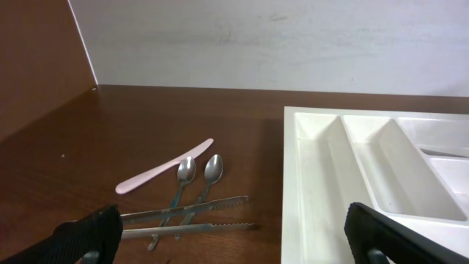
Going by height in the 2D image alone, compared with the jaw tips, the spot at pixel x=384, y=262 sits lower.
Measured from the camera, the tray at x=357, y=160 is 30 cm away.
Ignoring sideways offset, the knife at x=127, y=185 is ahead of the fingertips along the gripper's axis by 20 cm.
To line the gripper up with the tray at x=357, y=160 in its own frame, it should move 16 cm to the right and 9 cm down.
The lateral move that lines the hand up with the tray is 16 cm to the right.
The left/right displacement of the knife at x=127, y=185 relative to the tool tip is 16 cm to the left.
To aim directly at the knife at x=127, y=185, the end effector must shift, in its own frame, down.
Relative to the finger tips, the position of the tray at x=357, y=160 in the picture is higher.
